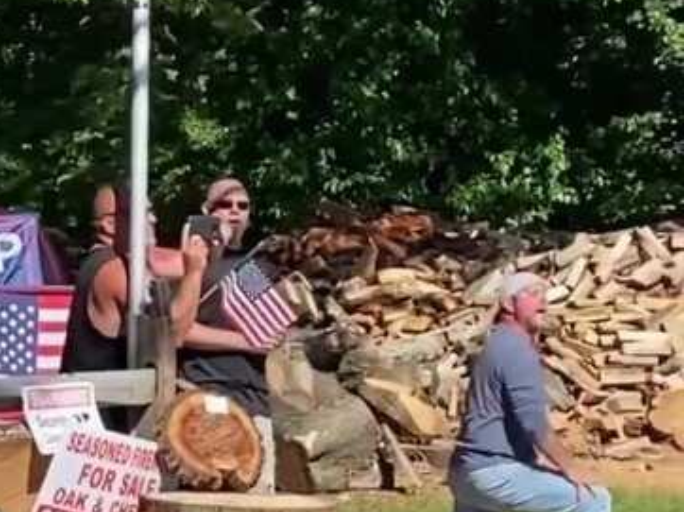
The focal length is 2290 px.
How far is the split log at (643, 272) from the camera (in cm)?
2003.9
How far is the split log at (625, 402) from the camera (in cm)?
1868.8
